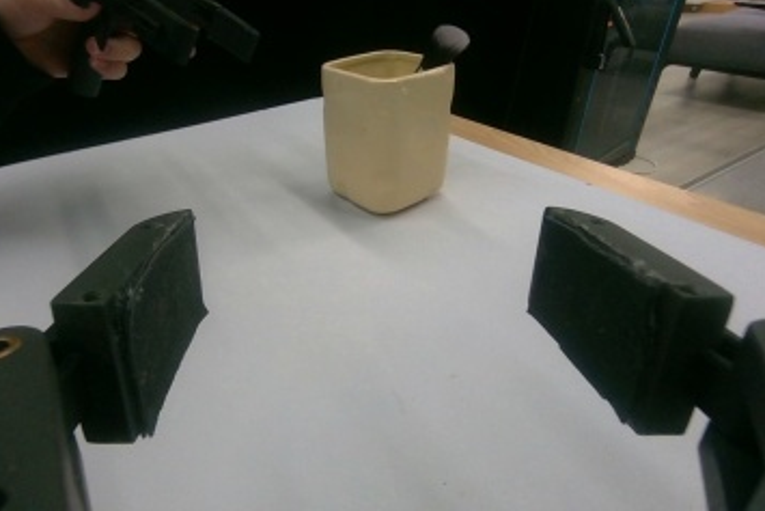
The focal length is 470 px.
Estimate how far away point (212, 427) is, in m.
0.223
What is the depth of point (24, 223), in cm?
39.9
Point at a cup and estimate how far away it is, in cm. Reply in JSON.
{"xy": [384, 130], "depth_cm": 34.0}
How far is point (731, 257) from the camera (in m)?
0.320
